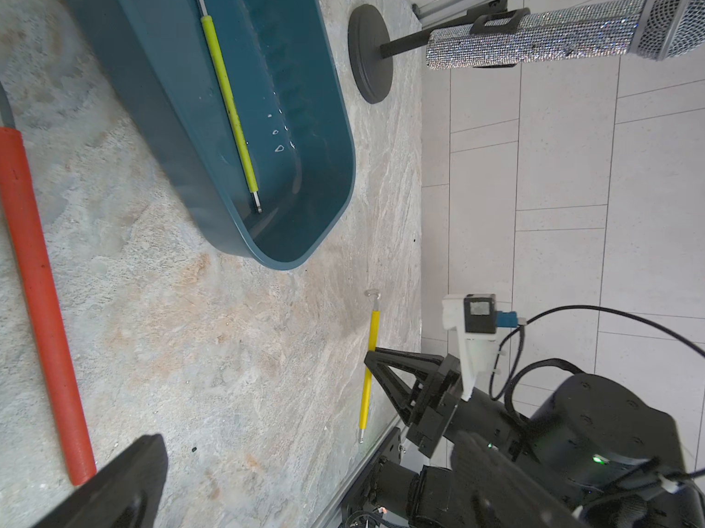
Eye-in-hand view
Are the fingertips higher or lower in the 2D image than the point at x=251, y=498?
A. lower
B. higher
B. higher

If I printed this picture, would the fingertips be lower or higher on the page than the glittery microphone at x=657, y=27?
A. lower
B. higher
A. lower

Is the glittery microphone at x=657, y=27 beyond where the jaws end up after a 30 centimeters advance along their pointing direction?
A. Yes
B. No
B. No

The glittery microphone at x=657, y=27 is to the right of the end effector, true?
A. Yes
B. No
A. Yes

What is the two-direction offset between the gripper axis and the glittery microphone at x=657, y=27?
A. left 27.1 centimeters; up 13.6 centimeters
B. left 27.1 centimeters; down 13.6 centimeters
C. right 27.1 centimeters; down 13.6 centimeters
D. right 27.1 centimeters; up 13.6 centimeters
D. right 27.1 centimeters; up 13.6 centimeters

